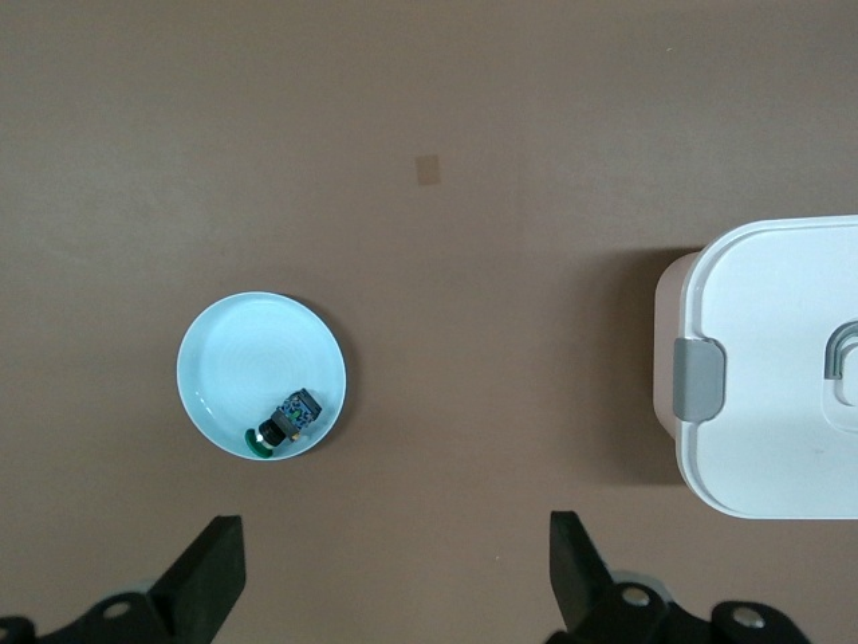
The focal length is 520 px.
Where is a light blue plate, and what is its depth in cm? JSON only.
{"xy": [228, 369], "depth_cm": 57.4}
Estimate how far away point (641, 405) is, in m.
0.56
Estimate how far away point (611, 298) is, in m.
0.54
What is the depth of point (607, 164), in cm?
52.5
